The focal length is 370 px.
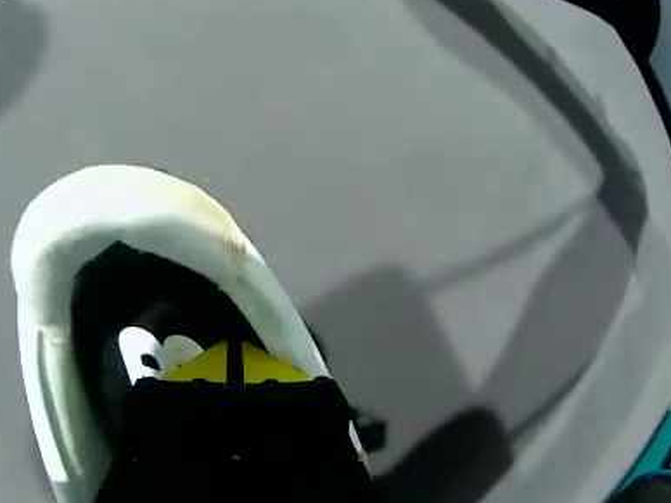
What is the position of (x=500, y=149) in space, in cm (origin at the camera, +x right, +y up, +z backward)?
(12.7, 7.1, -24.9)

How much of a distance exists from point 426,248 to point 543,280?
11.0 centimetres

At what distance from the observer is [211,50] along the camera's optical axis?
191mm

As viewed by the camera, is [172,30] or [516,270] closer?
[172,30]

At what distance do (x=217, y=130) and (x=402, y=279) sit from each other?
0.130 meters

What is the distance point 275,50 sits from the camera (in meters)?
0.205

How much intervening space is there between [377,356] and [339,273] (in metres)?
0.049

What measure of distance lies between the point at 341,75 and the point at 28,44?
0.219m

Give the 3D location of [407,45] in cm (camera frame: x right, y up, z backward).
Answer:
(6.1, 15.0, -24.2)

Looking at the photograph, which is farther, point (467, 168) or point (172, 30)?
point (467, 168)

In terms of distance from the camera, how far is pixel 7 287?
130 millimetres

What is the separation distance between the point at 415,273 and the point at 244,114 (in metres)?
0.131

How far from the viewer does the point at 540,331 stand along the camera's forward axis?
230 millimetres

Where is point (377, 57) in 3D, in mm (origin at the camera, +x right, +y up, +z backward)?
(35, 132, -229)

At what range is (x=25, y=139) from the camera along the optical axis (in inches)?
5.67

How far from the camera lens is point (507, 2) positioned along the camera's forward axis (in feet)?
1.045

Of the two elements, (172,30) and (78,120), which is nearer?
(78,120)

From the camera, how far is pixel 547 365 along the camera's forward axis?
22.9cm

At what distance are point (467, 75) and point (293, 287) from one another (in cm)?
21.6

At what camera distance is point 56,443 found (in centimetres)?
7.4

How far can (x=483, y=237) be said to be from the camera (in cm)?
22.5
